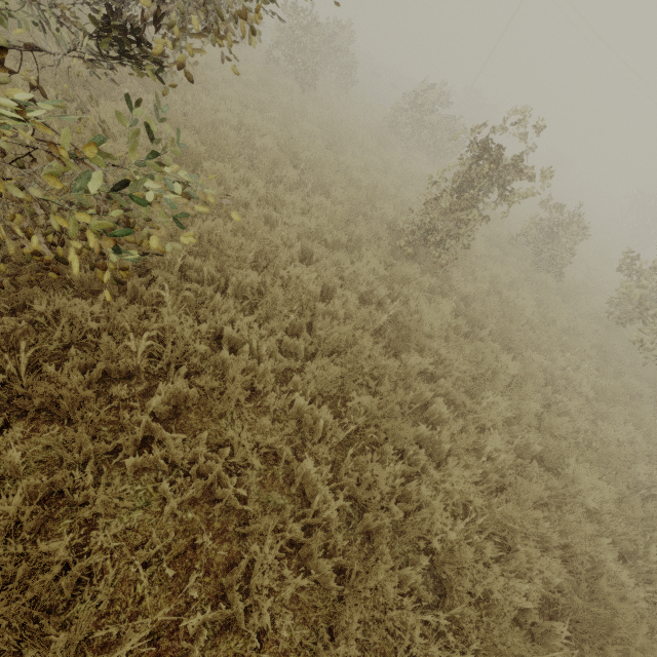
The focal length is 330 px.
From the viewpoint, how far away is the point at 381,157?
1222 cm

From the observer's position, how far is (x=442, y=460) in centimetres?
421

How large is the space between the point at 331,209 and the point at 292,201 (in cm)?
87

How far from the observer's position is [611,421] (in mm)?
6016

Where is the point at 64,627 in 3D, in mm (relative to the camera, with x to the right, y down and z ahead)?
(-1693, 1916, 2104)

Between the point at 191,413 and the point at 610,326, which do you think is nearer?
the point at 191,413

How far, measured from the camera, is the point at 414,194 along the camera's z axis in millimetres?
10000

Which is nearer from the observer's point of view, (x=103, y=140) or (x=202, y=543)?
(x=103, y=140)

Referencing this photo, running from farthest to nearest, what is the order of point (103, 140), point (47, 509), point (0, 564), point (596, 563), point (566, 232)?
point (566, 232) > point (596, 563) > point (47, 509) > point (0, 564) > point (103, 140)

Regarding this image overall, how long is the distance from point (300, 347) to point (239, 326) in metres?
0.85

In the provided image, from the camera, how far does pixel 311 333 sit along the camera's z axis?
471 centimetres

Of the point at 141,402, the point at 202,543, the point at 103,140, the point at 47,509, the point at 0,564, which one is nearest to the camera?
the point at 103,140

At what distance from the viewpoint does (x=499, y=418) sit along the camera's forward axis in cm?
446

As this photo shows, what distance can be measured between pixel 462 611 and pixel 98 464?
359 cm

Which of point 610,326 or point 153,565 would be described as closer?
point 153,565

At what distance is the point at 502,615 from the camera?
9.39 ft

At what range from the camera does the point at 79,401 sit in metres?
2.96

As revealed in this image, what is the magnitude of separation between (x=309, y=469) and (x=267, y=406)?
2.76ft

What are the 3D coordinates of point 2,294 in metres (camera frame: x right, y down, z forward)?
(-3.18, -0.34, 3.20)

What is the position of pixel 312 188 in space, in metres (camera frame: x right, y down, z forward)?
(-0.39, -3.41, 8.00)

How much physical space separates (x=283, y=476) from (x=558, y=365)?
19.9ft

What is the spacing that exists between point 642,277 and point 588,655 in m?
7.16

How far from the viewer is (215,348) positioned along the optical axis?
3965 millimetres
